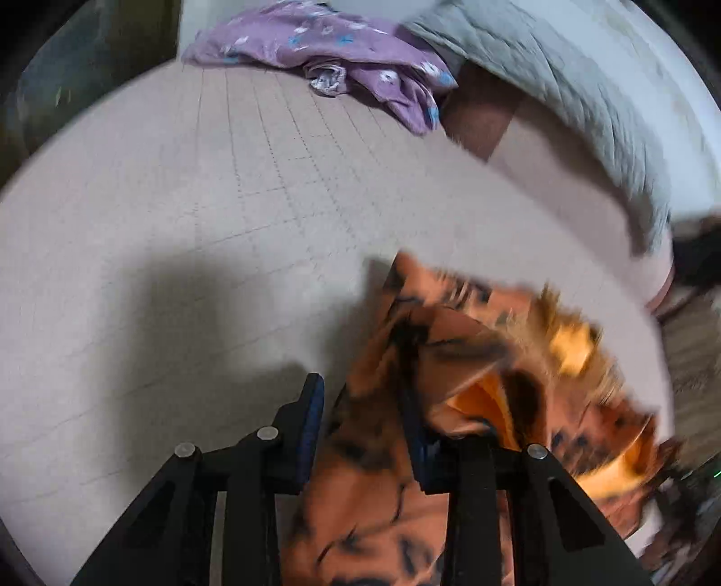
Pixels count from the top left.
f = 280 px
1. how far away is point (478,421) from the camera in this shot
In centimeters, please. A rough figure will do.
8 centimetres, roughly.
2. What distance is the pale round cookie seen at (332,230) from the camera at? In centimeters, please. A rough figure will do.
I don't see any pale round cookie in this image.
